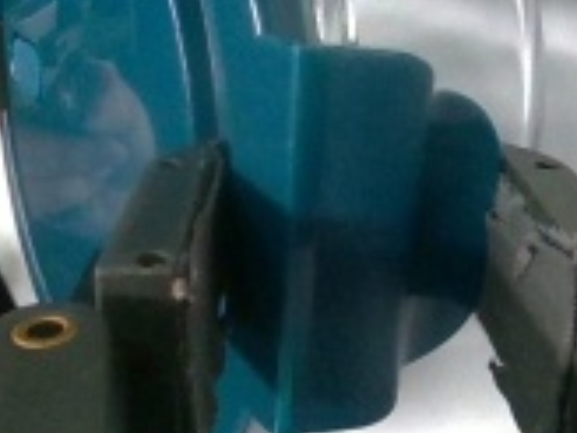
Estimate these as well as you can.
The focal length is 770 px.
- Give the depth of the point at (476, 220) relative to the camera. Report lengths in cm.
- approx. 10 cm
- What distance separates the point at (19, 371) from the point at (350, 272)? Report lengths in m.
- approx. 0.04 m
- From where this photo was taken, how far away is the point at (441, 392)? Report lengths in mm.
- approx. 166 mm
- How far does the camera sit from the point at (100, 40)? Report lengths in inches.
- approx. 7 in
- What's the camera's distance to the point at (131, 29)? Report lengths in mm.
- approx. 149 mm
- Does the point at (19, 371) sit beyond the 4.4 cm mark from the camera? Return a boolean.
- true
